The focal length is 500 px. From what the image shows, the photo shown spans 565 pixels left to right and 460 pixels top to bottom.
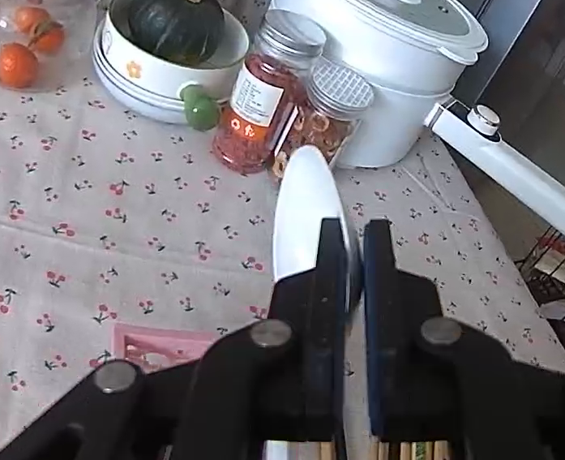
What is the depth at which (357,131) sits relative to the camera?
1.536ft

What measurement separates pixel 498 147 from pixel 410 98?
0.107 m

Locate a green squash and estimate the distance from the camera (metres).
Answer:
(173, 45), 0.424 metres

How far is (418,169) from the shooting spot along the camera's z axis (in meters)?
0.577

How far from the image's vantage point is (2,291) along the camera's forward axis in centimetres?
29.7

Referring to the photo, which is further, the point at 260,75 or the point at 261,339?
the point at 260,75

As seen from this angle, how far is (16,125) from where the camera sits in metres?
0.384

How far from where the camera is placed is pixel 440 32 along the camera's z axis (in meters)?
0.423

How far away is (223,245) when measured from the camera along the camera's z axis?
402mm

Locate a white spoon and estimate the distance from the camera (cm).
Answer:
(305,204), 13.6 cm

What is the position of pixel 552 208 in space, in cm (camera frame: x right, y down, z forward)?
(26.9, -1.2, 45.1)

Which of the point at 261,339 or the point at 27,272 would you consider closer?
the point at 261,339

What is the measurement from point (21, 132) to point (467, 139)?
423 millimetres

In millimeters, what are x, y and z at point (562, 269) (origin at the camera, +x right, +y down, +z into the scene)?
(371, 71, 600)

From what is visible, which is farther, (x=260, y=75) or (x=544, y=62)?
(x=544, y=62)

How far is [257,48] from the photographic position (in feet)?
1.266

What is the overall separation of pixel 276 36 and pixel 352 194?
193 mm

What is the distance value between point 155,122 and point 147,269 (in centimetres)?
16.8

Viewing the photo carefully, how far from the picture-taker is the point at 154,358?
317mm
